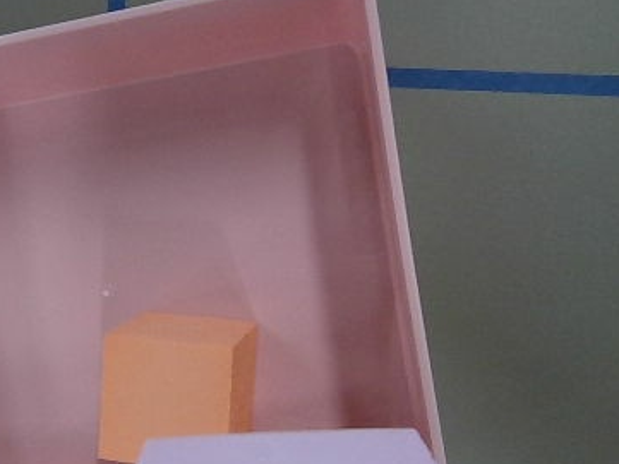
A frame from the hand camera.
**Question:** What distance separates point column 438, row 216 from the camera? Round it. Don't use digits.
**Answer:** Forty-one centimetres.

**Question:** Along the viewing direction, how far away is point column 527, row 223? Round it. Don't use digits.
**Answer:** Forty centimetres.

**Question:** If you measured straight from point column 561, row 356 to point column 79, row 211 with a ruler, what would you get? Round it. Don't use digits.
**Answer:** Twenty-six centimetres.

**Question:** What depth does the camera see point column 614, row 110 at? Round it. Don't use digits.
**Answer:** Forty centimetres.

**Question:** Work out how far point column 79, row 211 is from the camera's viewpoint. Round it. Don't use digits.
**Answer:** Forty-three centimetres.

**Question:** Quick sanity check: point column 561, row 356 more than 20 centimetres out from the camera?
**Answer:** Yes.

